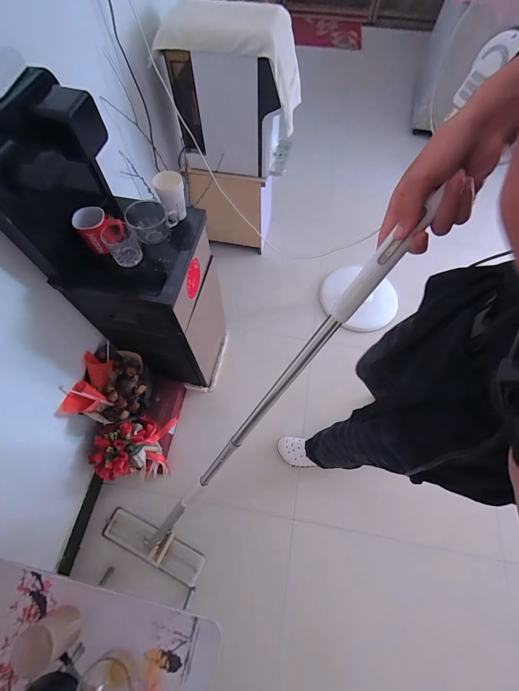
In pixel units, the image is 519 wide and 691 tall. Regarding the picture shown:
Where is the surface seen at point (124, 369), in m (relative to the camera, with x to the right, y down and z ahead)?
(-0.498, 0.088, 1.087)

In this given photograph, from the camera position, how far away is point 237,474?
1.31m

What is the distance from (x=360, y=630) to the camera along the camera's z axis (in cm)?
114.9

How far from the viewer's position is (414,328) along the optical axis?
0.55 m

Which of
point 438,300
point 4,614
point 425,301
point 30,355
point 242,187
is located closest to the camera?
point 438,300

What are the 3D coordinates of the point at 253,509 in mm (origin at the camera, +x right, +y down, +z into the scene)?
(-26, 685, 1229)

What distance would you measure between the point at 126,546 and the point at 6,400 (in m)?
0.69

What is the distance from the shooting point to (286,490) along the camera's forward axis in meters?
1.29

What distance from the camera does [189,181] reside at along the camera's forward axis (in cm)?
126.0

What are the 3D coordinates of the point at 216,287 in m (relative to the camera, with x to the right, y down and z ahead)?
(-0.230, -0.313, 1.584)

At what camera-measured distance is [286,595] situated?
1.10 metres

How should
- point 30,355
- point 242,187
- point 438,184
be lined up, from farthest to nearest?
1. point 242,187
2. point 30,355
3. point 438,184

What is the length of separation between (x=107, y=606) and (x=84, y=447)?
21.00 inches

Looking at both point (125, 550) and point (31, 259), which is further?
point (125, 550)

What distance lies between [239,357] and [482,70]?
1198mm

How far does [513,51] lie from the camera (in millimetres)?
658

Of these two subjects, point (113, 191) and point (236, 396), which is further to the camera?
point (236, 396)

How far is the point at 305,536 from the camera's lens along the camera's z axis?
1188 mm

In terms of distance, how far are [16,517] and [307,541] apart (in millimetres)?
1014

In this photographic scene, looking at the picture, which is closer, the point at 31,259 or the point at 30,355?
the point at 31,259

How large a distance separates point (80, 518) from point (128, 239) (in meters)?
1.05

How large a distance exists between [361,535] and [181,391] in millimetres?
952

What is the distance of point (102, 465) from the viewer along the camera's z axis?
100.9cm
